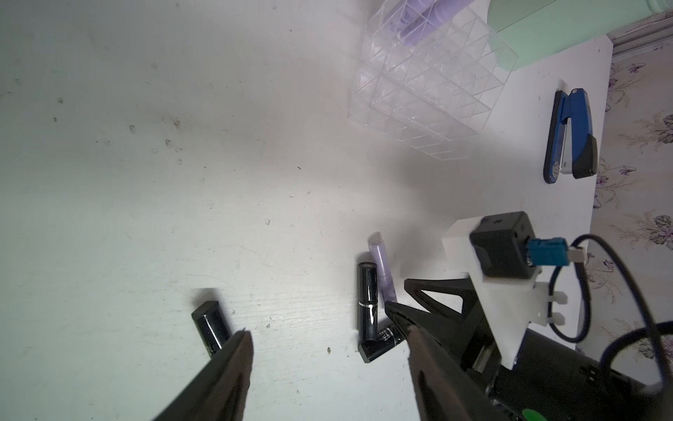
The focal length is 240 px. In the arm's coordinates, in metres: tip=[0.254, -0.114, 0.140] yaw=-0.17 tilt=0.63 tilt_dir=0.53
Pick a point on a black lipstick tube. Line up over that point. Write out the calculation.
Black lipstick tube: at (368, 293)
Going straight down, the gripper lands at: (260, 256)
Gap right in the picture ≈ 0.104 m
Gap up in the picture ≈ -0.045 m
Picture right, in the arm's axes = (cos(yaw), sin(yaw)) = (cos(-0.17), sin(-0.17)) = (0.986, -0.169)
Picture up, in the arm's axes = (-sin(yaw), cos(yaw)) = (0.169, 0.986)
Move = gap right * picture right + gap up * picture up = 0.104 * (0.986, -0.169) + (-0.045) * (0.169, 0.986) = (0.095, -0.062) m
New position = tip + move = (0.254, -0.114) + (0.095, -0.062) = (0.349, -0.176) m
Distance to move = sqrt(0.095^2 + (-0.062)^2) = 0.113 m
Lined up before the move (within 0.02 m)? 0.113 >= 0.02, so no
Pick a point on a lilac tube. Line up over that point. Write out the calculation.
Lilac tube: at (440, 13)
Going straight down, the gripper lands at: (260, 256)
Gap right in the picture ≈ 0.142 m
Gap up in the picture ≈ 0.196 m
Picture right, in the arm's axes = (cos(yaw), sin(yaw)) = (cos(-0.17), sin(-0.17)) = (0.986, -0.169)
Picture up, in the arm's axes = (-sin(yaw), cos(yaw)) = (0.169, 0.986)
Move = gap right * picture right + gap up * picture up = 0.142 * (0.986, -0.169) + 0.196 * (0.169, 0.986) = (0.173, 0.169) m
New position = tip + move = (0.254, -0.114) + (0.173, 0.169) = (0.427, 0.055) m
Distance to move = sqrt(0.173^2 + 0.169^2) = 0.242 m
Lined up before the move (within 0.02 m)? 0.242 >= 0.02, so no
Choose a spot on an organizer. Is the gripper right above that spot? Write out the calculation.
Organizer: at (426, 92)
Going straight down, the gripper lands at: (260, 256)
Gap right in the picture ≈ 0.197 m
Gap up in the picture ≈ 0.163 m
Picture right, in the arm's axes = (cos(yaw), sin(yaw)) = (cos(-0.17), sin(-0.17)) = (0.986, -0.169)
Picture up, in the arm's axes = (-sin(yaw), cos(yaw)) = (0.169, 0.986)
Move = gap right * picture right + gap up * picture up = 0.197 * (0.986, -0.169) + 0.163 * (0.169, 0.986) = (0.222, 0.127) m
New position = tip + move = (0.254, -0.114) + (0.222, 0.127) = (0.476, 0.013) m
Distance to move = sqrt(0.222^2 + 0.127^2) = 0.256 m
Lined up (within 0.02 m)? 0.256 >= 0.02, so no
